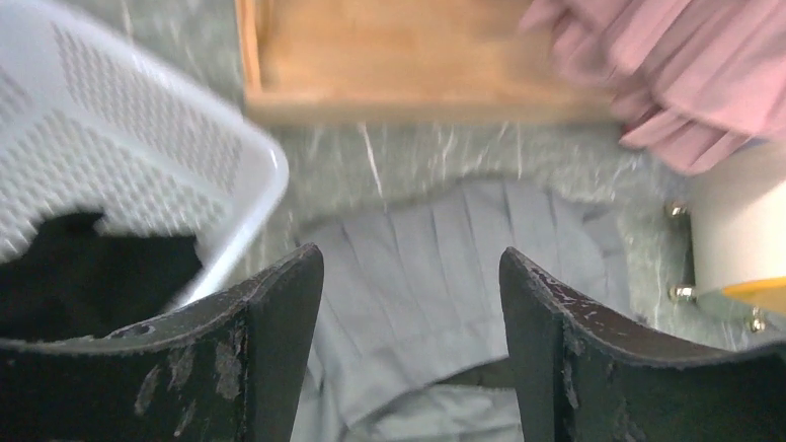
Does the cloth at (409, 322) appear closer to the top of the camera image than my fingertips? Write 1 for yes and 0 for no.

0.

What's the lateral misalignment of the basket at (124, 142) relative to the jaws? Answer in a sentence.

Measured sideways from the fingers, the position of the basket at (124, 142) is 11.0 inches left.

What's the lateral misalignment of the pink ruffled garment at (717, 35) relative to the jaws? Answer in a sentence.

Measured sideways from the fingers, the position of the pink ruffled garment at (717, 35) is 9.7 inches right.

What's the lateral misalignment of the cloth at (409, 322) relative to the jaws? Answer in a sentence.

Measured sideways from the fingers, the position of the cloth at (409, 322) is 0.4 inches left.

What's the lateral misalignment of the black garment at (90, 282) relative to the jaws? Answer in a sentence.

Measured sideways from the fingers, the position of the black garment at (90, 282) is 9.5 inches left.

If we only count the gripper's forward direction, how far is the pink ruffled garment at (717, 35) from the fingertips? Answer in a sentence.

Ignoring sideways offset, the pink ruffled garment at (717, 35) is ahead of the fingertips along the approach axis by 10.2 inches.

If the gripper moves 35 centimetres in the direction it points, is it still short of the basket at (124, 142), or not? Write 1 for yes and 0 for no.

0

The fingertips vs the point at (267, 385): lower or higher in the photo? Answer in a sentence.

In the photo, the fingertips appear higher than the point at (267, 385).

